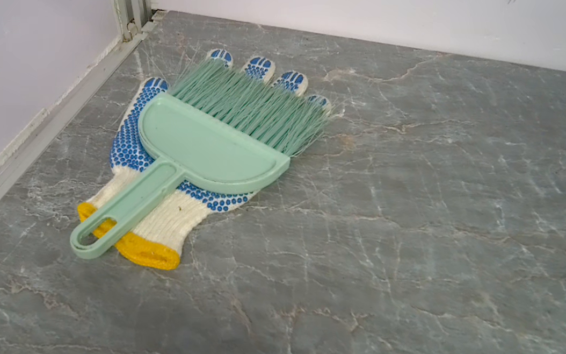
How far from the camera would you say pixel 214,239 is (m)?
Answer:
about 0.218 meters
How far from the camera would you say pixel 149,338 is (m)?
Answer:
about 0.174 meters
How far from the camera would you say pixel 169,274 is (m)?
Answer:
about 0.198 meters
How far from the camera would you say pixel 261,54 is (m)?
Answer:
about 0.362 meters
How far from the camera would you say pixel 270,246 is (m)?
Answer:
about 0.221 meters
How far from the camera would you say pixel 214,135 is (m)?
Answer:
about 0.261 meters
